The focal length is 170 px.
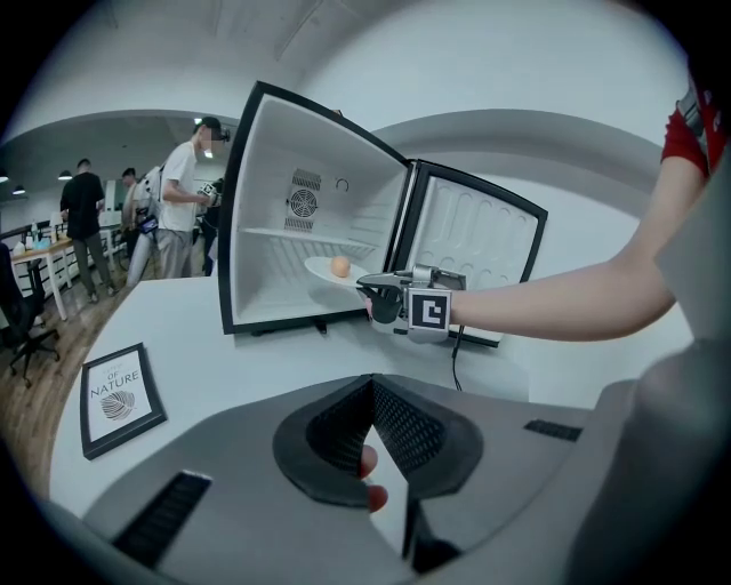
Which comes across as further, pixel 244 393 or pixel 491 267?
pixel 491 267

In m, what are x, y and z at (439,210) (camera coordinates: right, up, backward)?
(0.191, 0.213, -0.417)

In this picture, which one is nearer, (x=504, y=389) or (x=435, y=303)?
(x=435, y=303)

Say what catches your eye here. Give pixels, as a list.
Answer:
- plate (320, 272)

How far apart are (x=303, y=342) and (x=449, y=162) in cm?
81.2

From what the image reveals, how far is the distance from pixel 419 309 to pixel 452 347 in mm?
369

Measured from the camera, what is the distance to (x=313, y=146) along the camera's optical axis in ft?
1.170

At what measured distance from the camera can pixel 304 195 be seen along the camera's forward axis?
46.2 cm

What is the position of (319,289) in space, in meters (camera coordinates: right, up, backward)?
(-0.145, 0.003, -0.508)

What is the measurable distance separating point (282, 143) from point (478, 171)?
2.091 feet

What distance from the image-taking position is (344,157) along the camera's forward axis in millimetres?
400

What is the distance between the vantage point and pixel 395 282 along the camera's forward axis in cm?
29.2

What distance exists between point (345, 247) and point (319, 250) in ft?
0.315

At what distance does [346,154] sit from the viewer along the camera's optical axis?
38.7 centimetres

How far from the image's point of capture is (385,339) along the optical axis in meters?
0.468

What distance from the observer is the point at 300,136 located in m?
0.301

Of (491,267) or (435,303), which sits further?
(491,267)

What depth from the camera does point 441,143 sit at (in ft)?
1.842
